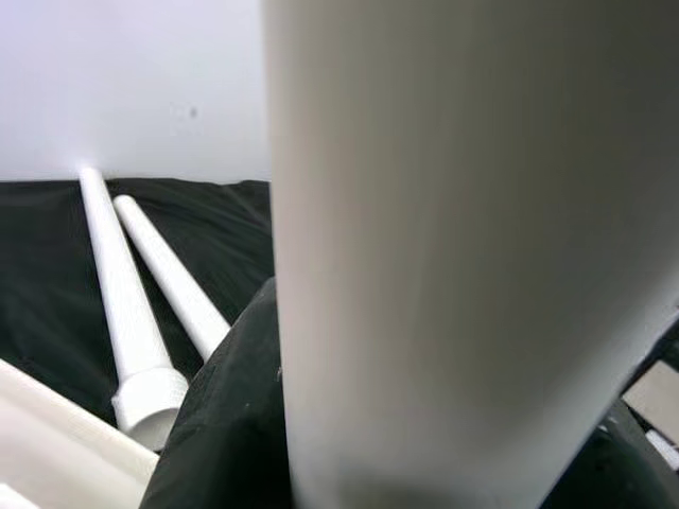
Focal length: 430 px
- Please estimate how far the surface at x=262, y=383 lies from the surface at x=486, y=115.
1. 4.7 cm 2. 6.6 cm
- 1
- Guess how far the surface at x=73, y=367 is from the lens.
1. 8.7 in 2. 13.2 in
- 2
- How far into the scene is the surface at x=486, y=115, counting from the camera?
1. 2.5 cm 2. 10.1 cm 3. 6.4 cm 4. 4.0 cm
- 4
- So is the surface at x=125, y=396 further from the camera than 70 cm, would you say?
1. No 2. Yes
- 1
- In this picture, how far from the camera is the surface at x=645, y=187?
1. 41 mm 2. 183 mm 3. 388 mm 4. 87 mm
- 1
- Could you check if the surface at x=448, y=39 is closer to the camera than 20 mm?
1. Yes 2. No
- 2
